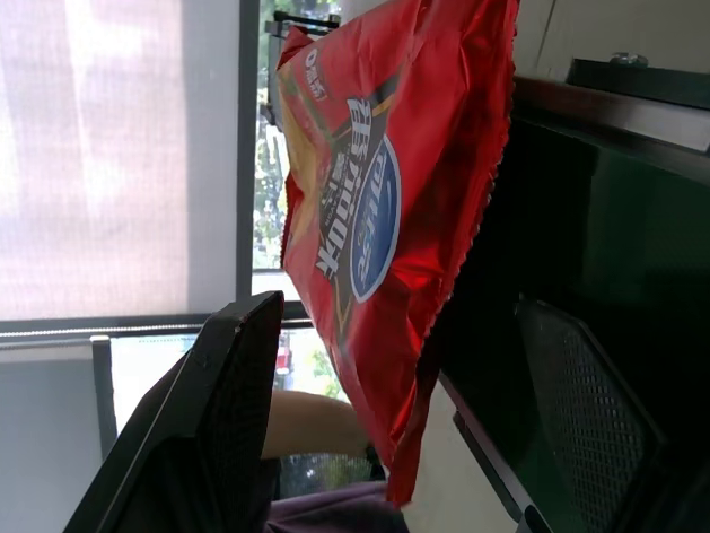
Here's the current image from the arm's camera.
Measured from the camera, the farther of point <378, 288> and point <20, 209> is point <20, 209>.
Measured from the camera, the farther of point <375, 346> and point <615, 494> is point <375, 346>.
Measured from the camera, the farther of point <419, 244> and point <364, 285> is point <364, 285>.
